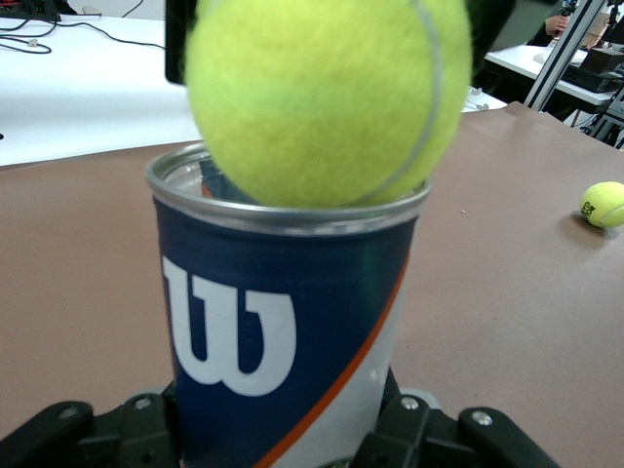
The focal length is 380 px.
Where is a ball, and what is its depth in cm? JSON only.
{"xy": [327, 97], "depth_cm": 6.5}
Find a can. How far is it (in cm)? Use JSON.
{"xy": [278, 331], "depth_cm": 8.1}
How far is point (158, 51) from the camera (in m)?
0.79
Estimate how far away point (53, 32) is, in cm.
75.3
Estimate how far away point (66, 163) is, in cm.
42.2
